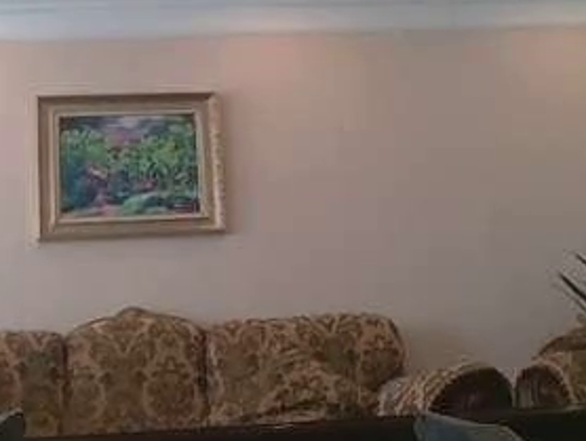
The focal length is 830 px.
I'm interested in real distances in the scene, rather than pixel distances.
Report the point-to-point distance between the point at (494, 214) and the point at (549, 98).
Roughly 62 cm.

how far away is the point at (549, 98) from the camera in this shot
It's 379 cm away.

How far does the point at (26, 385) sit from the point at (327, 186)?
The distance is about 147 cm.

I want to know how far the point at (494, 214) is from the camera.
That's 358 cm.

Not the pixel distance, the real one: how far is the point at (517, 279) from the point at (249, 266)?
My estimate is 110 cm.

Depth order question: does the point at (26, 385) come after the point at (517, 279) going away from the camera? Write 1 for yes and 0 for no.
0

